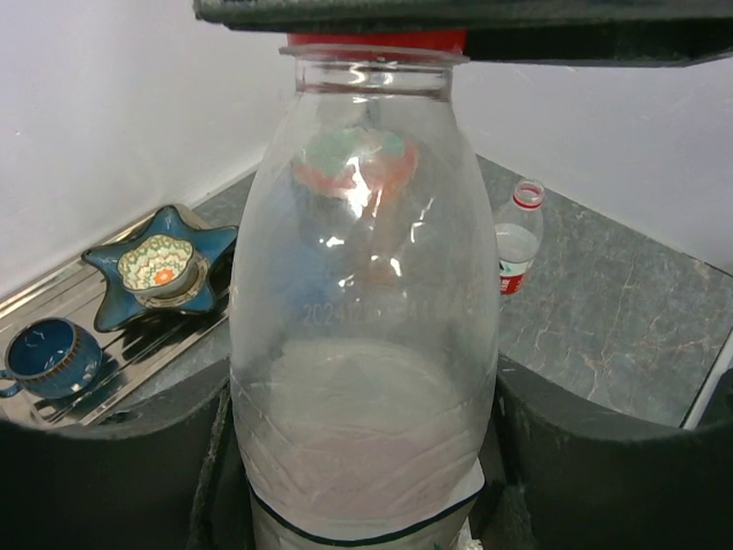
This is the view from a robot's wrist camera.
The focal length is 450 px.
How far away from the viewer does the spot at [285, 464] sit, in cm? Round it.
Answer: 8
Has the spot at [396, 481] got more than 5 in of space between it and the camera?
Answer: No.
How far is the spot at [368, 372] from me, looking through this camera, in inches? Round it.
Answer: 3
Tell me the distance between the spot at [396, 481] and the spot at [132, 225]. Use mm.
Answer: 724
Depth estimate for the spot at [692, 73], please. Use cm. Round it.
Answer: 54
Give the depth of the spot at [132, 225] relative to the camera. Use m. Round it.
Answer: 0.69
